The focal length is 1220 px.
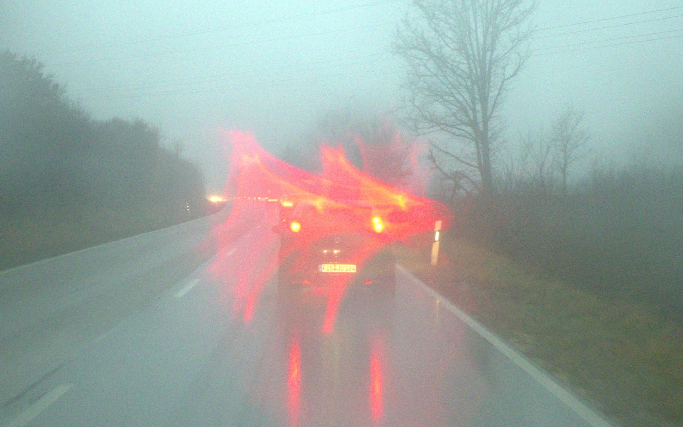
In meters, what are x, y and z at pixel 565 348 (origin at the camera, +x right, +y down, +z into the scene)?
(2.22, 1.36, 11.97)

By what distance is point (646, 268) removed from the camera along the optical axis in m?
20.5

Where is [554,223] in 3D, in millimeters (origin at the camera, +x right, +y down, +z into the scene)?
(5124, 347, 29058)

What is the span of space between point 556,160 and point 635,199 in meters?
8.32

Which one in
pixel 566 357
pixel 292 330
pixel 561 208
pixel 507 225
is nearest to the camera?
pixel 566 357

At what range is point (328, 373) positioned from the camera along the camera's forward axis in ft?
52.6

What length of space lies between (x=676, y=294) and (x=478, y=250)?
6438 mm

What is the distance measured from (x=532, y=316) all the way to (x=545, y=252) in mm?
14886

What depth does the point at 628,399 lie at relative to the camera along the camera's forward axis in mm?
9258

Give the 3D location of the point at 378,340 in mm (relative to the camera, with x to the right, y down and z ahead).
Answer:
(524, 1737, 16192)

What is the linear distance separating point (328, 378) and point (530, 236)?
747 inches

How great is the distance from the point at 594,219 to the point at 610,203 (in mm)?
1404

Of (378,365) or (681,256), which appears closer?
(378,365)

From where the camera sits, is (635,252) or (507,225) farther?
(507,225)

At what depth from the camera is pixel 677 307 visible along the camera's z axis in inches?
802

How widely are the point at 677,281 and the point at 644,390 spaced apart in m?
10.9

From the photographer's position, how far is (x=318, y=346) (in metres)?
16.1

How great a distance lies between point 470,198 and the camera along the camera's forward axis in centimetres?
2527

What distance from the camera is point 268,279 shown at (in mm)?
16141

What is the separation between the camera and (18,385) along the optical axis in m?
9.51

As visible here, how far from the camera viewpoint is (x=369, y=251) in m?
16.2

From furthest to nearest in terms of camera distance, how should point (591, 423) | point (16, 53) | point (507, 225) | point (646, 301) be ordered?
point (16, 53), point (507, 225), point (646, 301), point (591, 423)

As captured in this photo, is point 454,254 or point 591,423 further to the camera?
point 454,254
